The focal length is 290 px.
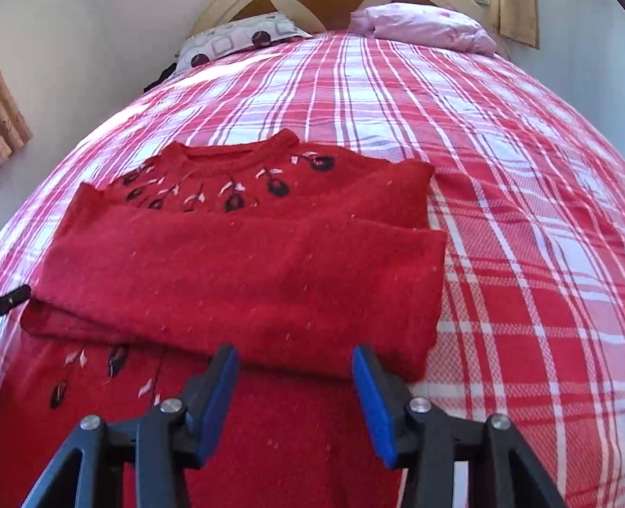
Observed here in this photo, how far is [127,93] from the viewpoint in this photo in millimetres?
1444

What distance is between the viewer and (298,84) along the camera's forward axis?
47.8 centimetres

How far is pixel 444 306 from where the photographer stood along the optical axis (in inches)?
6.05

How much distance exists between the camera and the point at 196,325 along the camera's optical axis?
0.483 feet

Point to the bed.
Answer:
(534,194)

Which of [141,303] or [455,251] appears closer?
[141,303]

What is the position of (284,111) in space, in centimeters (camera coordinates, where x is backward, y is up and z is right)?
(-37.8, 20.8, -3.8)

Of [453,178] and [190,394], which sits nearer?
[190,394]

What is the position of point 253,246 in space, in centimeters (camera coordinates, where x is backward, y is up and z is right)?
(-18.6, 0.5, -3.9)

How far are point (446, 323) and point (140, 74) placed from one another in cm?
218.4

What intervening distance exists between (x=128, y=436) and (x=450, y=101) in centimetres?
52.7

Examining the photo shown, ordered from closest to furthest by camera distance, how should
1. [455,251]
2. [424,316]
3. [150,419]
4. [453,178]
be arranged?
[150,419] → [424,316] → [455,251] → [453,178]

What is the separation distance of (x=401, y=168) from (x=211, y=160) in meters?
0.20

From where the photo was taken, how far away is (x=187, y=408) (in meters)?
0.07

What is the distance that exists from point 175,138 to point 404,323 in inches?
15.74

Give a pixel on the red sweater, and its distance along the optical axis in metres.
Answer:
[246, 260], 0.178 metres

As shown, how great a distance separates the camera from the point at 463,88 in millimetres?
434

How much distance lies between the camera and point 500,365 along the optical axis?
12.1 centimetres

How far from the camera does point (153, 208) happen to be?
24.8 cm
